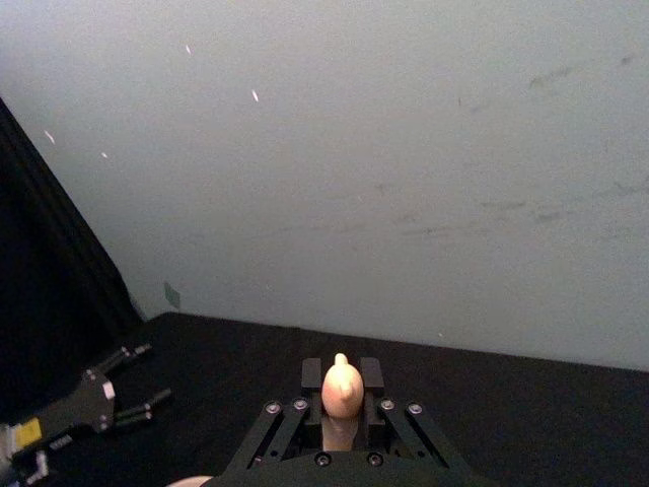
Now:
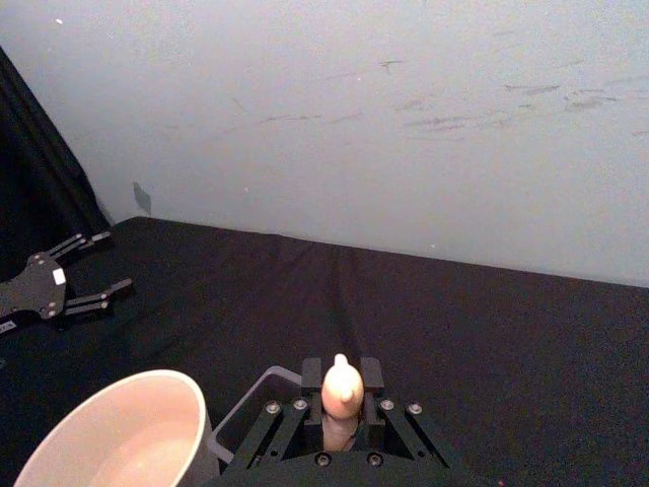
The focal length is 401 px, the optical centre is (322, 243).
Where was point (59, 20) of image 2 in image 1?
[104, 154]
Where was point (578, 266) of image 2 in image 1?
[574, 351]
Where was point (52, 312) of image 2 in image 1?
[104, 426]
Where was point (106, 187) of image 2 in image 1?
[139, 286]
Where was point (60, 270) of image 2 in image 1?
[109, 384]
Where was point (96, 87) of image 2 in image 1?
[133, 204]
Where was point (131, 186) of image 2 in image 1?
[162, 285]
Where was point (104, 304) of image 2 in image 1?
[148, 414]
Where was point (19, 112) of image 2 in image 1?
[66, 226]
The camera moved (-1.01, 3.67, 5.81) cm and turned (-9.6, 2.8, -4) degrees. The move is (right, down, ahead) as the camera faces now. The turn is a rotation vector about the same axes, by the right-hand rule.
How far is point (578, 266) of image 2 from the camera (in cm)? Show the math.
In image 1: (574, 351)
Lens distortion: small
With the camera's turn undone = (574, 351) rotated by (9.6, -2.8, 4) degrees = (535, 295)
Parallax in x = 535 - 578 = -43 px
Pixels from centre = 535 - 322 = 213 px
Depth = (focal length * move right - pixels from centre * move ahead) / parallax = (401 * (-1.01) - 213 * 5.81) / (-43) = (-405.01 - 1237.53) / (-43) = -1642.54 / (-43) = 38.2 cm
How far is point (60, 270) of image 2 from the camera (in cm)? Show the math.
In image 1: (109, 384)
Lens distortion: small
With the camera's turn undone = (109, 384) rotated by (9.6, -2.8, 4) degrees = (86, 300)
Parallax in y = 300 - 270 = 30 px
Pixels from centre = 300 - 243 = 57 px
Depth = (focal length * move down - pixels from centre * move ahead) / parallax = (401 * 3.67 - 57 * 5.81) / 30 = (1471.67 - 331.17) / 30 = 1140.5 / 30 = 38.0 cm
